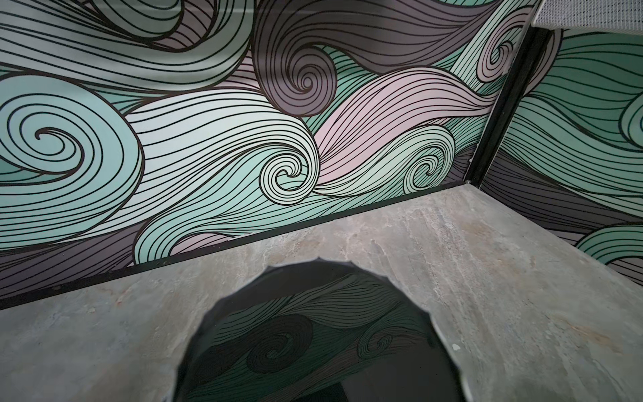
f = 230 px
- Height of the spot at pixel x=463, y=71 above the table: 0.224 m
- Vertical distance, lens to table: 0.287 m
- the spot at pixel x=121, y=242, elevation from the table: 0.032 m
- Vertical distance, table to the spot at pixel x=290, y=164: 0.105 m
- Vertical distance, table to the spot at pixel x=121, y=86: 0.238 m
